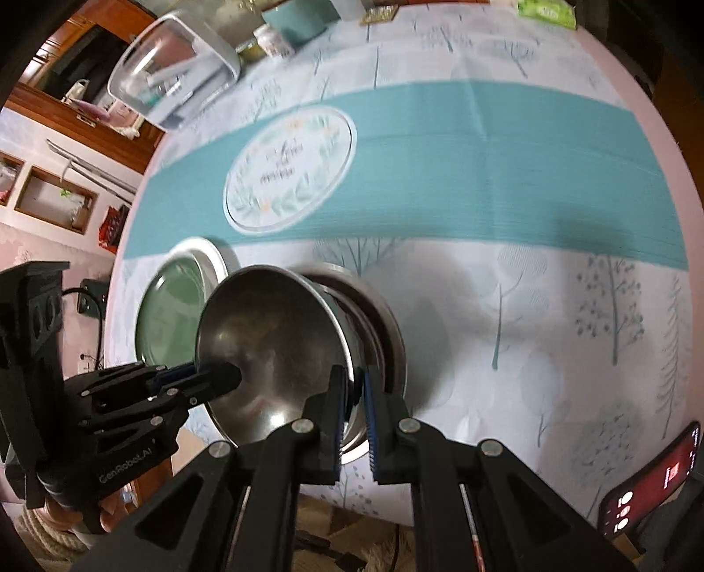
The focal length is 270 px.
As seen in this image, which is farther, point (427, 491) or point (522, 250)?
point (522, 250)

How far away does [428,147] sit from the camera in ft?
0.767

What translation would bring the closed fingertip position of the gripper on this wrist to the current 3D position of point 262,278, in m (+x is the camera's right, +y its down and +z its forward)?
(-0.053, -0.050, 0.017)

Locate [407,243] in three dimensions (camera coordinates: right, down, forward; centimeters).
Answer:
(4.7, -5.2, 22.6)

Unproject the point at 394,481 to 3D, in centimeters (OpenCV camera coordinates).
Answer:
(1.2, 5.3, 6.7)

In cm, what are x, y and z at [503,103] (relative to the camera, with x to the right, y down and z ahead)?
(17.2, -22.9, 20.8)

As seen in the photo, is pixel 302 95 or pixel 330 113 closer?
pixel 330 113

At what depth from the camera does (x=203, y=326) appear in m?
0.151

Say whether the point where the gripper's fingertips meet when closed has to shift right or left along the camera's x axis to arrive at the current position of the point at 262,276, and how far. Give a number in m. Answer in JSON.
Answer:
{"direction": "left", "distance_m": 0.052}

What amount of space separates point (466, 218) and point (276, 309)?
0.171 m

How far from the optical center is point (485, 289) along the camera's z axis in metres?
0.196

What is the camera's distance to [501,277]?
19.2 cm

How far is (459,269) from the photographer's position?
20.6 cm

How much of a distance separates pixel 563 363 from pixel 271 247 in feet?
0.995

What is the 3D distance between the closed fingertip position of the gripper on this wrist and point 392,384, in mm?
39

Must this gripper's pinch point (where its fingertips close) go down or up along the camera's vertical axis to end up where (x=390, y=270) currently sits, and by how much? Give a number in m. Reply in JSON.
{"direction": "up", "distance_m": 0.064}

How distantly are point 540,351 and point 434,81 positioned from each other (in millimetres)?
331

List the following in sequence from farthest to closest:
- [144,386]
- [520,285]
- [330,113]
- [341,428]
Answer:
[330,113]
[520,285]
[144,386]
[341,428]

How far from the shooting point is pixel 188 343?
304 millimetres

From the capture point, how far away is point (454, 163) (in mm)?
221

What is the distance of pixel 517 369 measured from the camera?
0.176 metres

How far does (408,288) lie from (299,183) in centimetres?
17.7

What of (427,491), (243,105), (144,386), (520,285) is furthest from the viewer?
(243,105)

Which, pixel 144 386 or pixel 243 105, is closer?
pixel 144 386

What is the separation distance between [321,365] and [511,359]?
143 mm

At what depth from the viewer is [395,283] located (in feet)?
0.737

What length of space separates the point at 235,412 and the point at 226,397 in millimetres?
11
